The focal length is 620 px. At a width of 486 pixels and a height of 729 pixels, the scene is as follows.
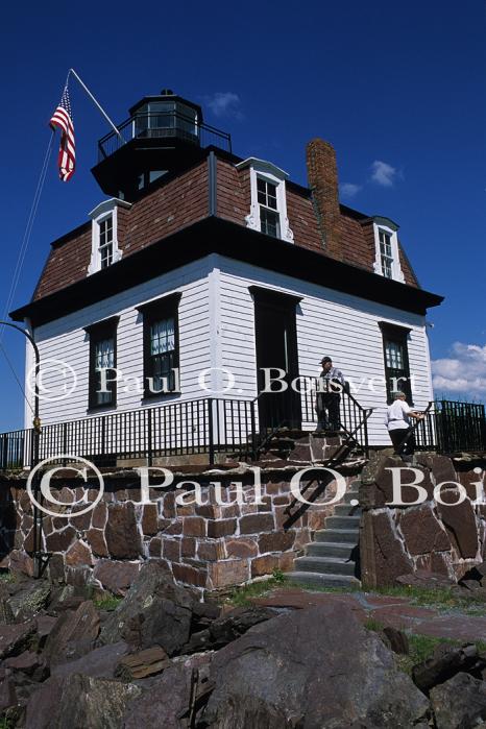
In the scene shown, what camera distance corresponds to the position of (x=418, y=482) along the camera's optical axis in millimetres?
9594

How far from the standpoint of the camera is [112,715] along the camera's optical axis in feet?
16.3

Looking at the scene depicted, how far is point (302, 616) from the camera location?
555 cm

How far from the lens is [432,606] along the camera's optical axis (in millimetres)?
7430

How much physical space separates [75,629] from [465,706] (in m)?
4.44

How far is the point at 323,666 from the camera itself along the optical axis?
4.99 meters

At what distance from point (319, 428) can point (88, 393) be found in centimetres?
603

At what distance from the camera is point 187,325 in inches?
500

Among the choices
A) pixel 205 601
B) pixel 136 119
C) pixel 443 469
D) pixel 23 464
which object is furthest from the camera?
pixel 136 119

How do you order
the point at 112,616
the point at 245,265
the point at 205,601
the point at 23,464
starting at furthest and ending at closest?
the point at 23,464
the point at 245,265
the point at 205,601
the point at 112,616

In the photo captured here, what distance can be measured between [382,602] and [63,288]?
12.1 metres

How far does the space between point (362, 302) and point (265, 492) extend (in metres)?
7.48

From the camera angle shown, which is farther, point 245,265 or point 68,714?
point 245,265

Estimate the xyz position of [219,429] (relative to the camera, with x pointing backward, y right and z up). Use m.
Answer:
(-11.38, -0.43, -1.20)

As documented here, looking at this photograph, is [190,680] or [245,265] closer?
[190,680]

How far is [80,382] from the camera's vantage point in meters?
15.9

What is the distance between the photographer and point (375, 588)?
8.38 metres

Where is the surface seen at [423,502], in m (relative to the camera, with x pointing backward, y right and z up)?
(-9.54, 2.81, -2.13)

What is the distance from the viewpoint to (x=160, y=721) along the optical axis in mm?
4816

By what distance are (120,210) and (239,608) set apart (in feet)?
37.6

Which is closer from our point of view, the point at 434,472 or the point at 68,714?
the point at 68,714

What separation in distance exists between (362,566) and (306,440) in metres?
2.73

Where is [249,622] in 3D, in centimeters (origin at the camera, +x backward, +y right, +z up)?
(-623, 7, -261)
